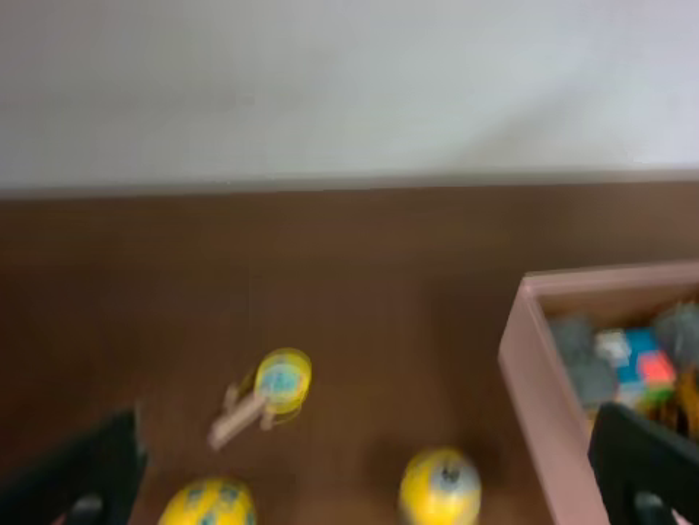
Q1. Camera-to-pixel (536,289) range in mm? Just the number.
A1. 384

Q2. Based on this photo, what's the distance between pixel (536,289) and pixel (302,32) in mm? Just the number.
A2. 385

Q3. How far is pixel (302,32) from me, looking through this camera in mm? Just the number.
A3. 540

